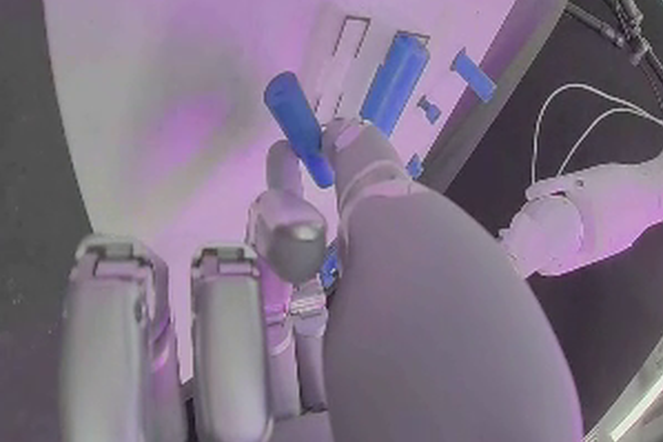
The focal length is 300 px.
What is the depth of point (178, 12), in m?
0.08
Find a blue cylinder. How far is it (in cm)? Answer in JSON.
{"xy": [395, 78], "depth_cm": 15.7}
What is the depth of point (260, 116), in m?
0.14
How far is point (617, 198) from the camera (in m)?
0.30
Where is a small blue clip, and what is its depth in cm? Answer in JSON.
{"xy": [475, 74], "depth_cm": 23.3}
